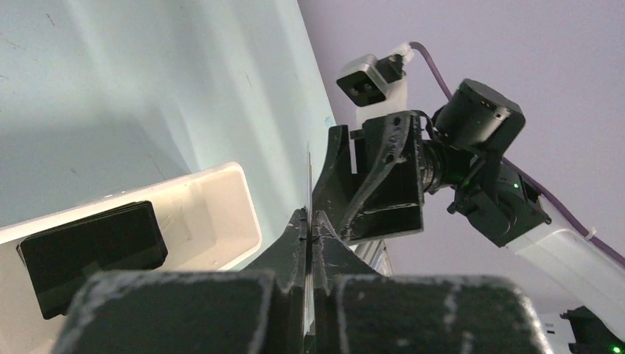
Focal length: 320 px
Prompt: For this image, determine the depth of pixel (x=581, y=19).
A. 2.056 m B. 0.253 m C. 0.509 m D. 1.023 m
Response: C. 0.509 m

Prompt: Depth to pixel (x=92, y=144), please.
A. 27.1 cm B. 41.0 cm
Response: A. 27.1 cm

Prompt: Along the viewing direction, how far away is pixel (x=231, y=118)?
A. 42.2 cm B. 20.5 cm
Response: A. 42.2 cm

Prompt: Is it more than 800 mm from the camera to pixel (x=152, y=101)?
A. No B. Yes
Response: A. No

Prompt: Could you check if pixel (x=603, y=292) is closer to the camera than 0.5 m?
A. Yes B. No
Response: A. Yes

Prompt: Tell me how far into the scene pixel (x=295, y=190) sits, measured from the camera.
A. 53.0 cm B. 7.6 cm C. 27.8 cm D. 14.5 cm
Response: A. 53.0 cm

